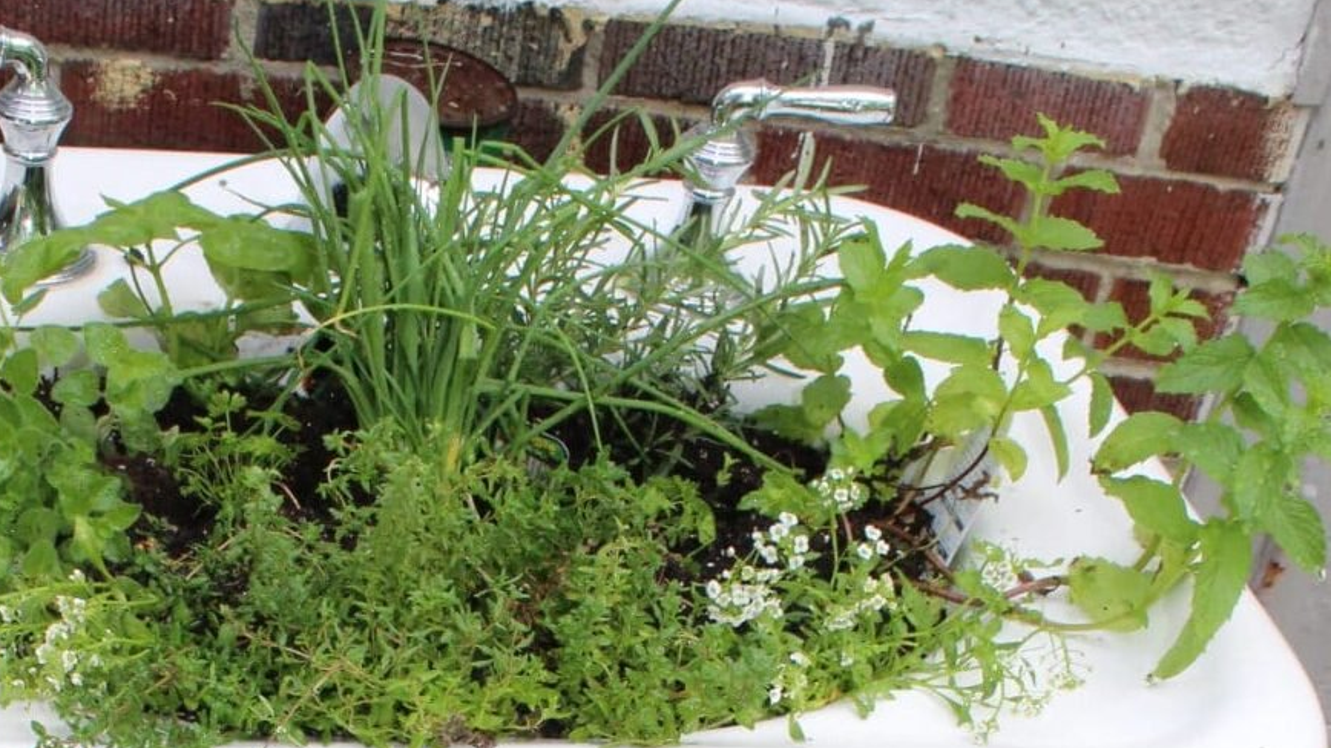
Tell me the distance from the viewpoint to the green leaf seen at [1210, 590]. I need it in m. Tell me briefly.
The estimated depth of the green leaf seen at [1210, 590] from the camera is 1.4 meters.
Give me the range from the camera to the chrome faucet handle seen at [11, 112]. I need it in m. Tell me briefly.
The range from the camera to the chrome faucet handle seen at [11, 112] is 1.5 meters.
